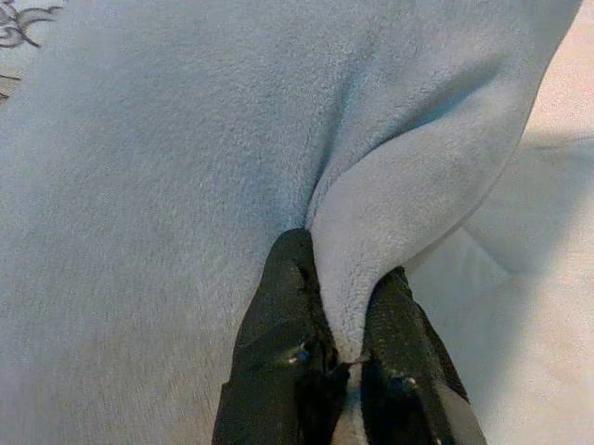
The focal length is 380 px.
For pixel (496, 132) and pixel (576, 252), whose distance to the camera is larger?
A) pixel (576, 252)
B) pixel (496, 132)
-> A
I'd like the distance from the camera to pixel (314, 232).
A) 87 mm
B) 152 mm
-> A
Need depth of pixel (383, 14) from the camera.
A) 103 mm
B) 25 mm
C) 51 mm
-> A
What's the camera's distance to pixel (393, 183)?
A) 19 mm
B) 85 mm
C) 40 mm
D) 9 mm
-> B
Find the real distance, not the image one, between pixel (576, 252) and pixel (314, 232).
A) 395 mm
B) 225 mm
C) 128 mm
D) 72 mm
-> B
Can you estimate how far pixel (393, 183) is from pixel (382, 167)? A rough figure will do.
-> 6 mm
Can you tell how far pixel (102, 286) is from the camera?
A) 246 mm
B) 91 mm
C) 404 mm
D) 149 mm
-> B
